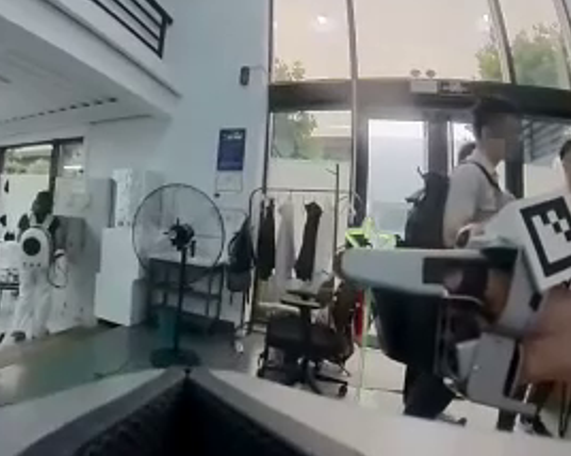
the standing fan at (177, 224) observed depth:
2.323 meters
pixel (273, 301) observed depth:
3.297 meters
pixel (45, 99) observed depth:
3.095 meters
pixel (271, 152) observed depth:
3.468 meters
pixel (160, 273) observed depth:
3.187 meters
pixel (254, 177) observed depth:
3.286 meters
